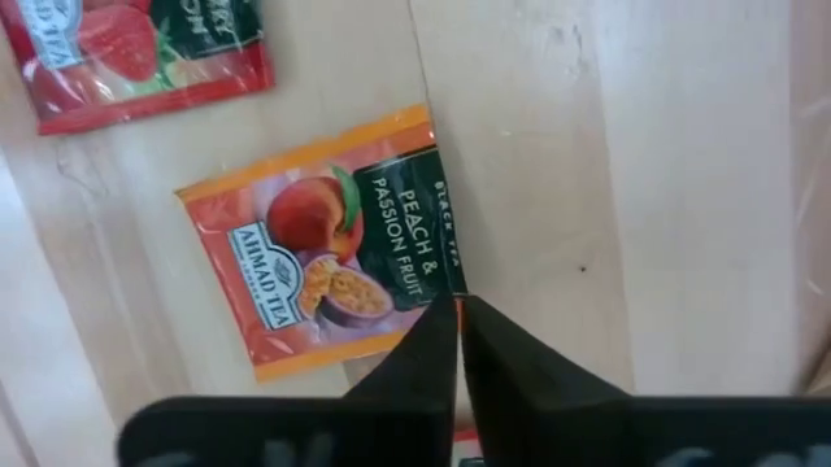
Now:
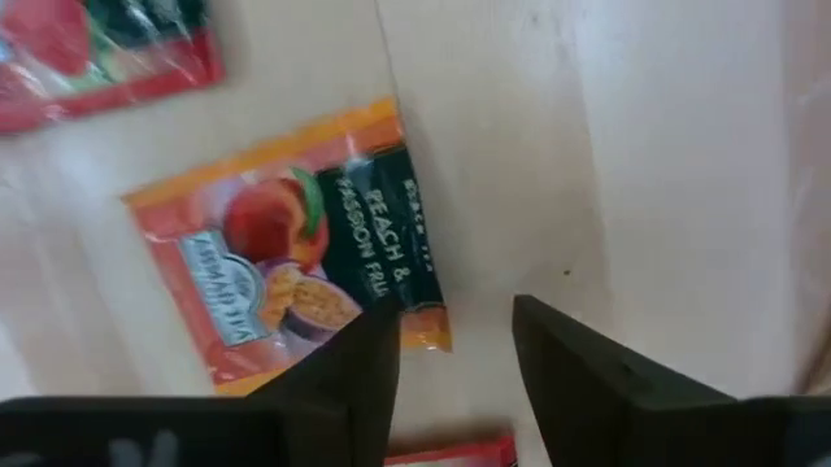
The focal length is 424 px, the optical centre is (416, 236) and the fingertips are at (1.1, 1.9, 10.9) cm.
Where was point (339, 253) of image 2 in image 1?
[373, 246]
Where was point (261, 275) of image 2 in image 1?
[301, 265]
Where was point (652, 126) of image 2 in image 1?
[665, 134]
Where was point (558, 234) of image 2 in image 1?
[575, 233]
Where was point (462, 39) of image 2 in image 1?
[491, 54]
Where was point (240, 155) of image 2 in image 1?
[286, 154]
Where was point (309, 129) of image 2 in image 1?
[349, 132]
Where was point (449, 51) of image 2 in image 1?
[479, 64]
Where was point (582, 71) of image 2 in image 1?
[602, 82]
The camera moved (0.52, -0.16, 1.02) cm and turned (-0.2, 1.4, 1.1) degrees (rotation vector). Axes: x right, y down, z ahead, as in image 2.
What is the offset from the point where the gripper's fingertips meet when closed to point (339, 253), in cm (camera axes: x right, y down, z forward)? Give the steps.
In image 1: (373, 246)
Lens distortion: small
Without the rotation = (373, 246) rotated by (0.2, -1.4, -1.1) degrees = (363, 245)
Disparity in x = 363 - 339 = 24 px
Pixels from centre = 363 - 416 = -53 px
Depth = (focal length * move right - pixels from centre * move ahead) / disparity = (424 * 0.52 - (-53) * 1.02) / 24 = (220.48 - (-54.06)) / 24 = 274.54 / 24 = 11.4 cm
Right of the camera = (x - centre x) * depth / focal length = (339 - 416) * 11.4 / 424 = -2.1 cm
Down from the camera = (y - centre y) * depth / focal length = (253 - 236) * 11.4 / 424 = 0.5 cm
Offset = (right, down, depth) - fingertips = (-2.1, 0.5, 11.4) - (1.1, 1.9, 10.9) = (-3.2, -1.4, 0.5) cm
Between the fingers? maybe
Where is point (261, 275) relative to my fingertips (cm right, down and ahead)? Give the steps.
In image 1: (301, 265)
Lens distortion: small
Without the rotation = (301, 265) rotated by (0.2, -1.4, -1.1) degrees = (290, 266)
Disparity in x = 290 - 261 = 29 px
Pixels from centre = 290 - 416 = -126 px
Depth = (focal length * move right - pixels from centre * move ahead) / disparity = (424 * 0.52 - (-126) * 1.02) / 29 = (220.48 - (-128.52)) / 29 = 349 / 29 = 12.0 cm
Right of the camera = (x - centre x) * depth / focal length = (261 - 416) * 12.0 / 424 = -4.4 cm
Down from the camera = (y - centre y) * depth / focal length = (275 - 236) * 12.0 / 424 = 1.1 cm
Offset = (right, down, depth) - fingertips = (-4.4, 1.1, 12.0) - (1.1, 1.9, 10.9) = (-5.5, -0.8, 1.1) cm
Between the fingers? no
